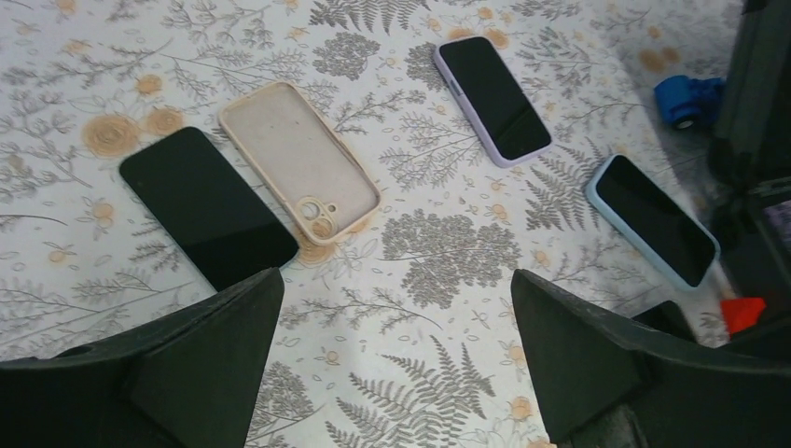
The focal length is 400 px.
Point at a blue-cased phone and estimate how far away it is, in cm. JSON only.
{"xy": [668, 235], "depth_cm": 41.0}
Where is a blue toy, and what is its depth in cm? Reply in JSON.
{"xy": [687, 97], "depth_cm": 45.4}
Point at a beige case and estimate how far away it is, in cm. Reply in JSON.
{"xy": [317, 179], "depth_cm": 34.7}
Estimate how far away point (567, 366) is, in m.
0.098
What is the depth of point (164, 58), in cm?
35.5
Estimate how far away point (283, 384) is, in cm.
29.2
